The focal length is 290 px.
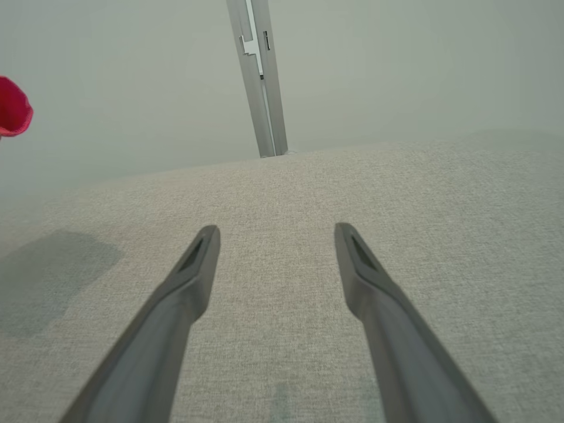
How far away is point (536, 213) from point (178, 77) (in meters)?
0.654

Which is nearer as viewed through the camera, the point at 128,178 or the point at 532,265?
the point at 532,265

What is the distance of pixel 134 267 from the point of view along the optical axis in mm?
246

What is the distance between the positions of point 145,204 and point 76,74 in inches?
20.22

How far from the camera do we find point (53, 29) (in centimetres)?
56.2

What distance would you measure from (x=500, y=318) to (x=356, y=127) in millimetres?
577

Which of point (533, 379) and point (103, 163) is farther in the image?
point (103, 163)

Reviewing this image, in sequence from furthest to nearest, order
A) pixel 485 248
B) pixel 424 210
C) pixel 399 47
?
1. pixel 399 47
2. pixel 424 210
3. pixel 485 248

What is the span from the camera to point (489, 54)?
59.3cm

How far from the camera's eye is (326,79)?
628mm

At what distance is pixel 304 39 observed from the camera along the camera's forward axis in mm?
585

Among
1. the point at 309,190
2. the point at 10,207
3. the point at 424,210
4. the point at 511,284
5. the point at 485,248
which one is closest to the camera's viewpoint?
the point at 511,284

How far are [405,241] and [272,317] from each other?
0.123 meters

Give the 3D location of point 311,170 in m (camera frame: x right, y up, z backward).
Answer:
(0.035, 0.050, -0.357)

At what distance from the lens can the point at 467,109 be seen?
2.161 ft

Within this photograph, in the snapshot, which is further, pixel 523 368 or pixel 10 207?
pixel 10 207

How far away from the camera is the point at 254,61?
0.609 m

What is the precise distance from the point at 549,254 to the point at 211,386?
9.84 inches

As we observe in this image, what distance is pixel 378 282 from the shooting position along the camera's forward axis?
8.0cm

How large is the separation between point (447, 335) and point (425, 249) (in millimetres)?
71

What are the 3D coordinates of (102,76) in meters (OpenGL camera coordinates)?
(-0.406, 0.307, -0.620)

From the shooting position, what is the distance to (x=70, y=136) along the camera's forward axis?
0.702 m

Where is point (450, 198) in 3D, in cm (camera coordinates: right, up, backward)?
(15.7, 1.2, -27.6)
